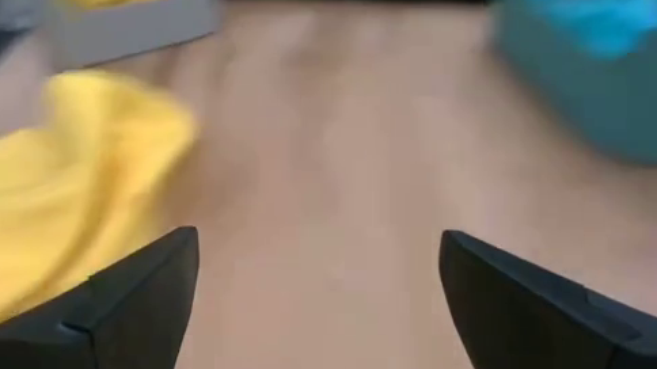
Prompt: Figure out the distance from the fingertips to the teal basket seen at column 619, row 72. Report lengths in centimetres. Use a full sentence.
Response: Distance from the claw tips to the teal basket seen at column 619, row 72 is estimated at 32.4 cm.

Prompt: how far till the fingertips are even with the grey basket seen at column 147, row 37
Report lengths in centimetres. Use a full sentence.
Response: The gripper's remaining advance to be level with the grey basket seen at column 147, row 37 is 35.8 cm.

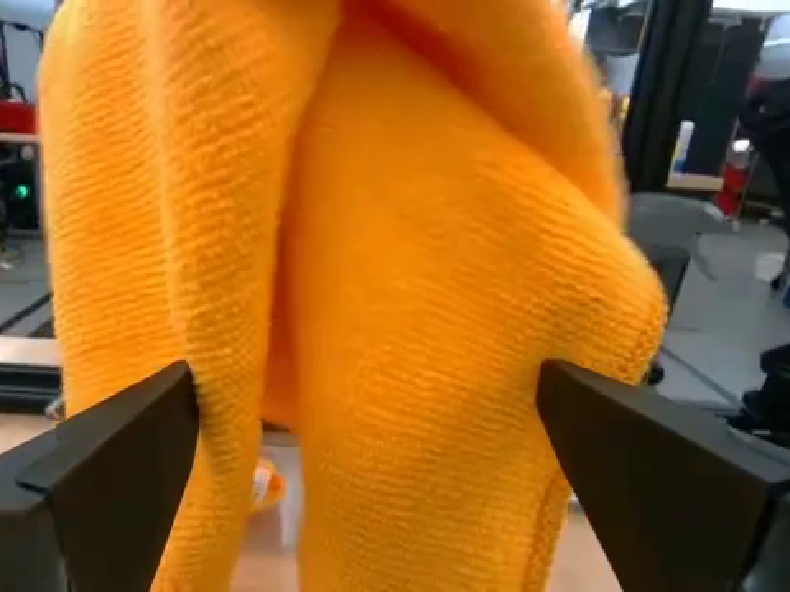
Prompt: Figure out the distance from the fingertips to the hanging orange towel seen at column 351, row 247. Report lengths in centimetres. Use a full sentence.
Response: Distance from the claw tips to the hanging orange towel seen at column 351, row 247 is estimated at 3.0 cm.

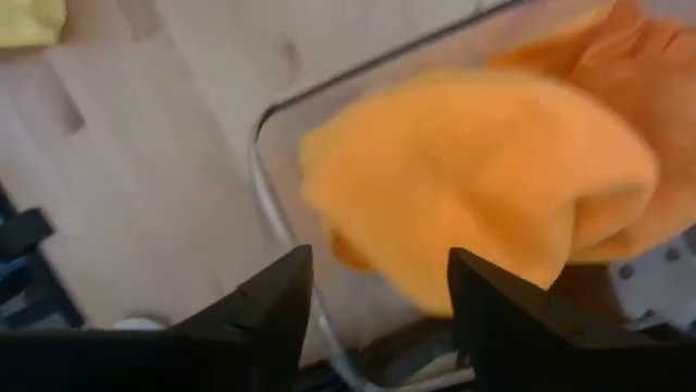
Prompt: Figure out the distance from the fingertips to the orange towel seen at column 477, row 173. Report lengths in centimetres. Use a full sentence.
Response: Distance from the claw tips to the orange towel seen at column 477, row 173 is estimated at 6.5 cm.

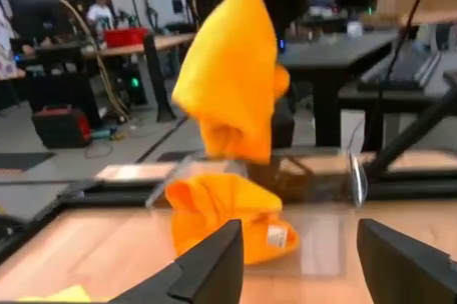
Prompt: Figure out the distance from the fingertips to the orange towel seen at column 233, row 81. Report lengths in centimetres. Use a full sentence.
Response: Distance from the claw tips to the orange towel seen at column 233, row 81 is estimated at 19.2 cm.

